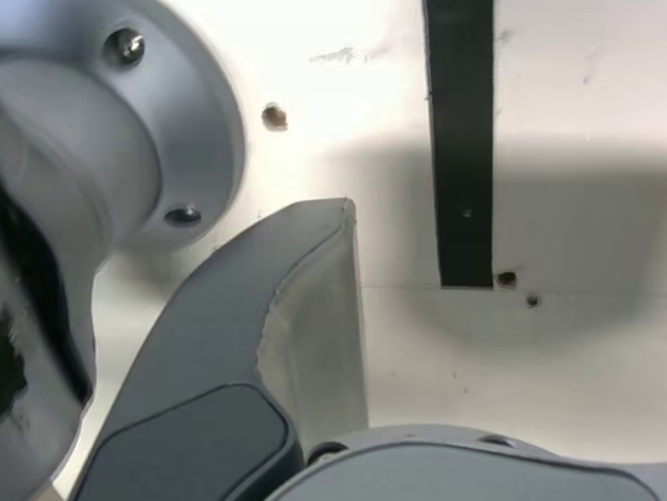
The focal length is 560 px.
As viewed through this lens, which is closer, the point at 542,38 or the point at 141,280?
the point at 542,38

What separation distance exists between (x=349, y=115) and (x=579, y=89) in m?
0.071

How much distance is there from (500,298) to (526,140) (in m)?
0.067

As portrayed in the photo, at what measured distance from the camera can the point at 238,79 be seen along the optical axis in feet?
0.614

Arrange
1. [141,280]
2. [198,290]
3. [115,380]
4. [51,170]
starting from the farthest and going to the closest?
[115,380] > [141,280] > [51,170] > [198,290]

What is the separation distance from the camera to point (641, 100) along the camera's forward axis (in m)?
0.162

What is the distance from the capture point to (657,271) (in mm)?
195

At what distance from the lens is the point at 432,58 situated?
16.9 cm

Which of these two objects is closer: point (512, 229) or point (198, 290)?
point (198, 290)

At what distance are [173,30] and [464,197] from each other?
10.9 centimetres

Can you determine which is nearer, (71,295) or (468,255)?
(71,295)

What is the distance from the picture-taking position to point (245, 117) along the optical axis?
7.68 inches

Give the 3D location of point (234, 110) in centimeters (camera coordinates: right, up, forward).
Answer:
(-3.3, 4.7, 19.1)

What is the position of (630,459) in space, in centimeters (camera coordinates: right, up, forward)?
(14.0, -9.9, 25.9)

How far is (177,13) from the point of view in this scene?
0.584ft

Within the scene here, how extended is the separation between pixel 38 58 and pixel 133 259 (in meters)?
0.100

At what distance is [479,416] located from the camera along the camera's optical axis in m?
0.263

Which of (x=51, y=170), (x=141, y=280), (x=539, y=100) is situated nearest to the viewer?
(x=51, y=170)

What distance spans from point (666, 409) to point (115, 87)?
0.247 meters

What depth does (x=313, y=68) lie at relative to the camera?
7.06 inches

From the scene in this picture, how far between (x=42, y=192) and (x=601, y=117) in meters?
0.158

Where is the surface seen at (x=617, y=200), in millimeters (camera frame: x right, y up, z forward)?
(94, 16, 183)

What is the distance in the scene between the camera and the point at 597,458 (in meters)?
0.263
